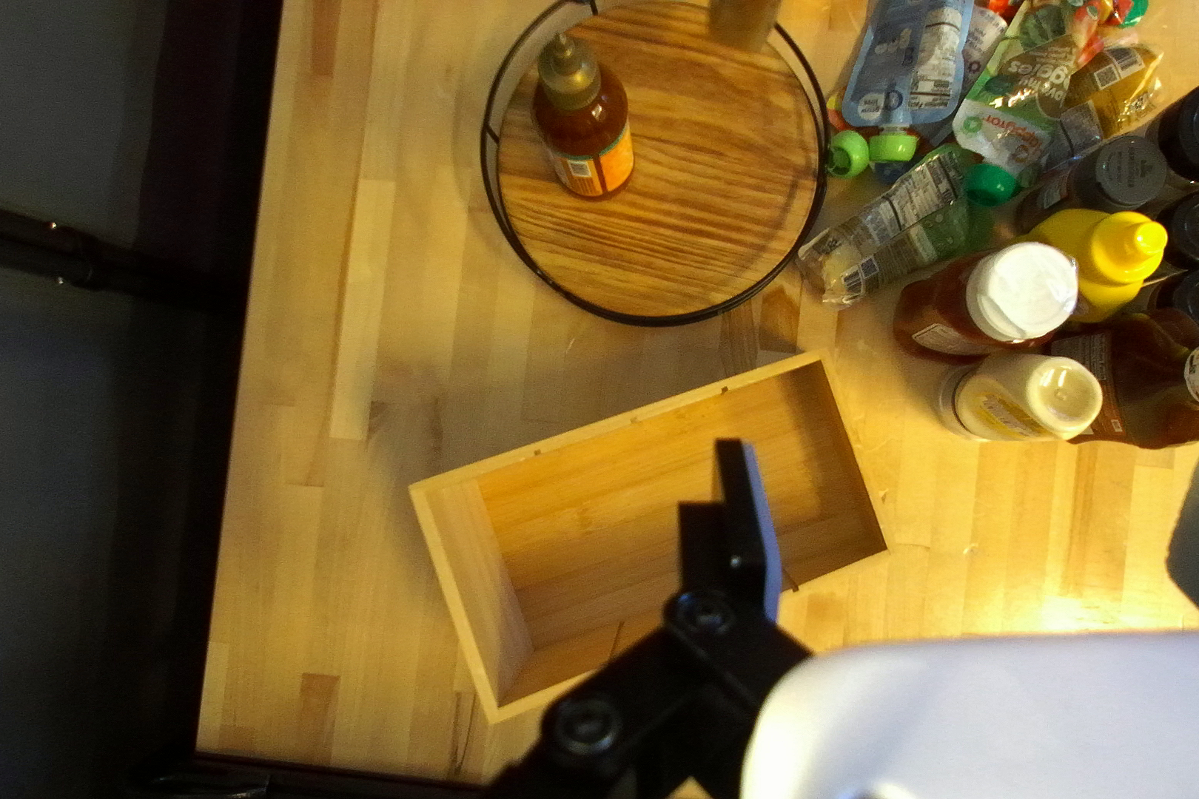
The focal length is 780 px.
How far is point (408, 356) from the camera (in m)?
0.578
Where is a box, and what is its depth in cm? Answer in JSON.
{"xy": [552, 517], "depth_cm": 56.2}
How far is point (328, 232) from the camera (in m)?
0.581
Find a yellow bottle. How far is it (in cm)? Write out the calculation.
Position in the image: (1114, 243)
Edge pixels: (1072, 208), (1134, 296)
Span in the image = √((1134 - 1072)² + (296 - 208)²) = 108 px
Actual span ≈ 6.3 cm
Distance from the camera = focal length × actual span / span in the image = 780 × 6.3 / 108 = 45.5 cm
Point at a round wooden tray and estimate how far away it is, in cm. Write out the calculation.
Position in the image: (660, 254)
Edge pixels: (482, 165), (821, 160)
Span in the image = √((821 - 482)² + (165 - 160)²) = 339 px
Actual span ≈ 24.2 cm
Distance from the camera = focal length × actual span / span in the image = 780 × 24.2 / 339 = 55.7 cm
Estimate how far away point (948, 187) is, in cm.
54.3
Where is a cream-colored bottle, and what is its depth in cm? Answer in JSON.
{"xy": [1026, 398], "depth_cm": 43.6}
